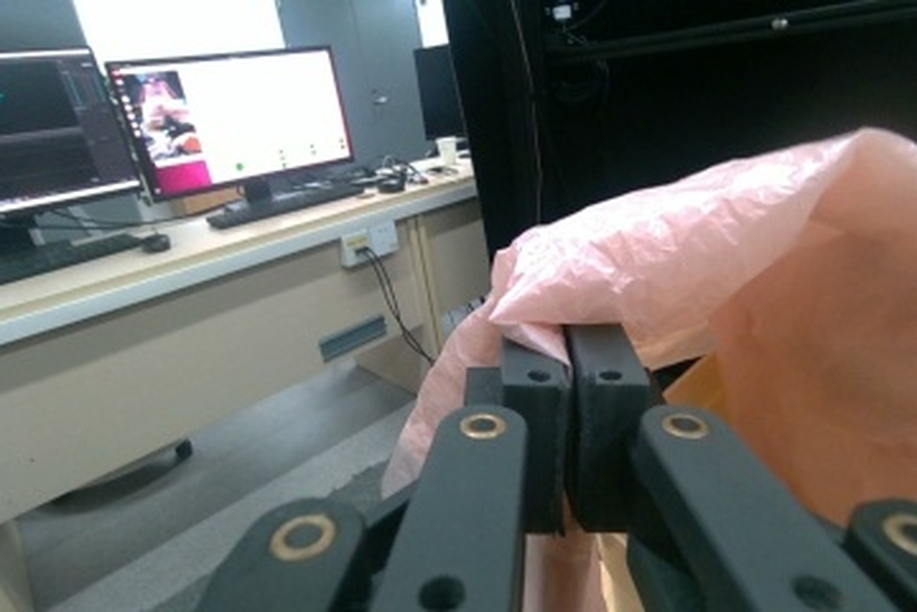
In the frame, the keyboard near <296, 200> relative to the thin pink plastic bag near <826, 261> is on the left.
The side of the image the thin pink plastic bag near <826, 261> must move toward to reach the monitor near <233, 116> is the left.
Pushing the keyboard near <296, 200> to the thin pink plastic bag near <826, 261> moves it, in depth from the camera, closer
